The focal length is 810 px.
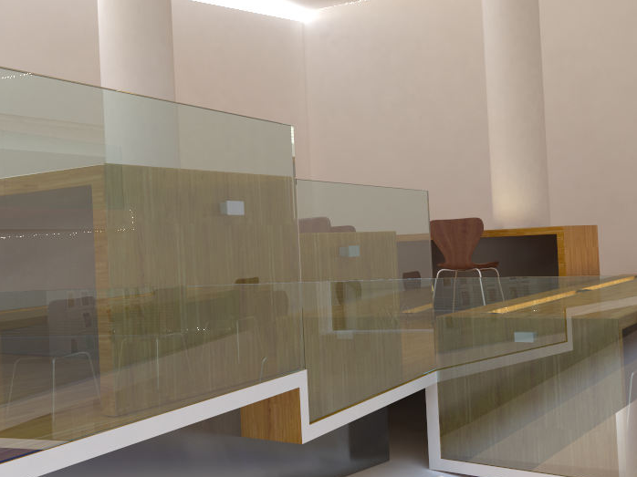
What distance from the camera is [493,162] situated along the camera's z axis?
6.22 m

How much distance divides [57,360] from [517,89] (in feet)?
16.5

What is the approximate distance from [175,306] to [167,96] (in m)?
2.92

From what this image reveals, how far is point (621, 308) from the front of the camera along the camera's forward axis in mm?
2969

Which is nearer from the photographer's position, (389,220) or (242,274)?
(242,274)

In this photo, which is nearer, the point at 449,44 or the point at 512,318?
the point at 512,318

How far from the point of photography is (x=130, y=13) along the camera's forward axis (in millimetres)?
4593

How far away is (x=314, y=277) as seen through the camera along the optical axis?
2.61m

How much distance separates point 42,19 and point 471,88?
4.11m

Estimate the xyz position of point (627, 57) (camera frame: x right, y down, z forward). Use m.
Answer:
(2.78, -1.63, 7.26)

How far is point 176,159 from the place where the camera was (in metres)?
2.04

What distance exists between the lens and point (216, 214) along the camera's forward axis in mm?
2177

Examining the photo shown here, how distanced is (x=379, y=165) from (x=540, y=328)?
5686mm

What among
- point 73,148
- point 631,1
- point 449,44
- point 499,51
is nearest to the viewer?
point 73,148

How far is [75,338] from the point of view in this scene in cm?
172

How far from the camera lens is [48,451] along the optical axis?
64.6 inches

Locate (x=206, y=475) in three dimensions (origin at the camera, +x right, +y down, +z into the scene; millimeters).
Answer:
(-340, 721, 2466)

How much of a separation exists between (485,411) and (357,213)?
106cm

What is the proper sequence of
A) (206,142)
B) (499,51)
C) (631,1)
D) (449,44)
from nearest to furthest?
(206,142)
(499,51)
(631,1)
(449,44)

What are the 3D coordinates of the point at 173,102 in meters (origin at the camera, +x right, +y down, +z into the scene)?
(-0.37, -0.34, 2.04)

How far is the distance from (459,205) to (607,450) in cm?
533

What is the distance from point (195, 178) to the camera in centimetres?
211

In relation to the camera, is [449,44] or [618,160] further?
[449,44]
